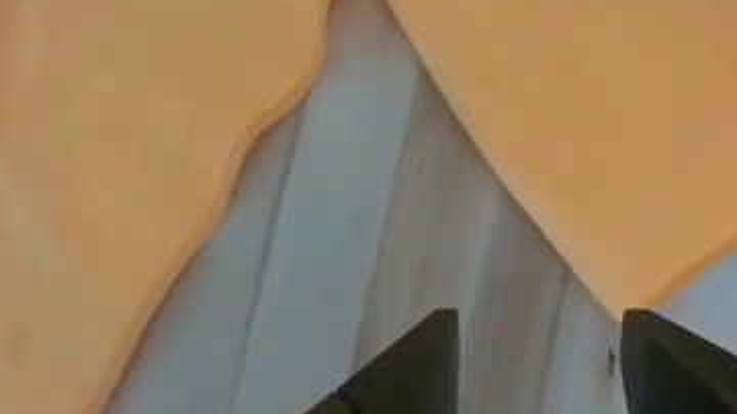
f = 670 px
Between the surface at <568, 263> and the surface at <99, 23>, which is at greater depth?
surface at <99, 23>

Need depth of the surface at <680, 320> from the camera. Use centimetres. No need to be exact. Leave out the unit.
25

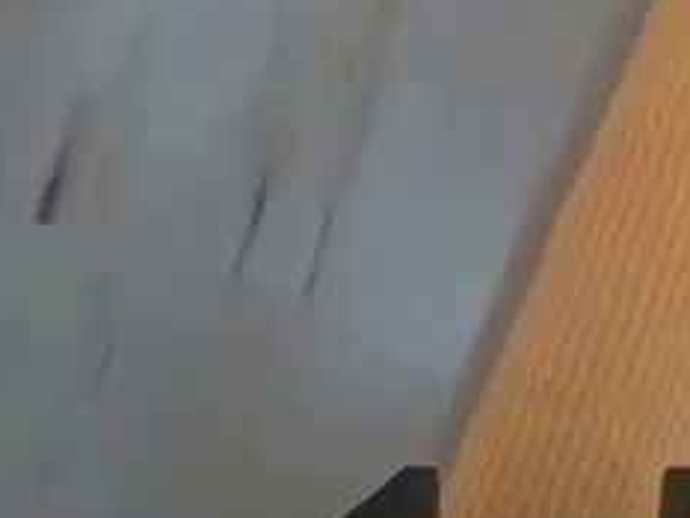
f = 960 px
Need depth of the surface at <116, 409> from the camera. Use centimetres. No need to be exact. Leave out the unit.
13

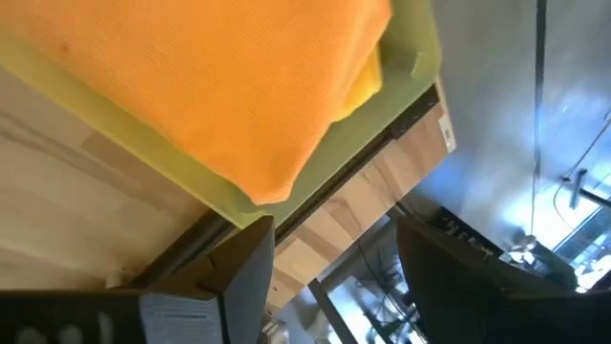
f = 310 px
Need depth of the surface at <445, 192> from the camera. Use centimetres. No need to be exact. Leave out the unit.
212

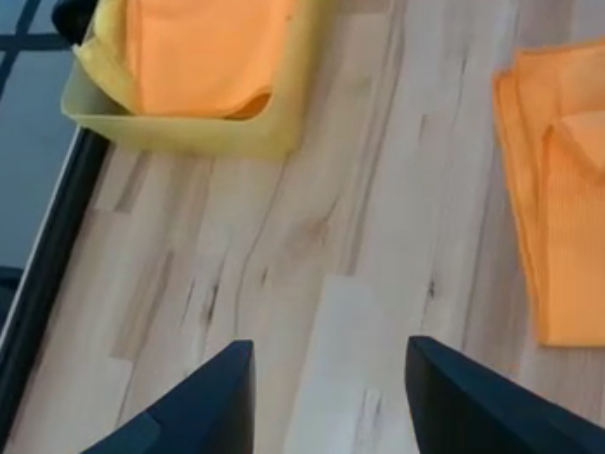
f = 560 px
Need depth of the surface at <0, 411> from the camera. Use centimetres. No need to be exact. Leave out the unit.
42

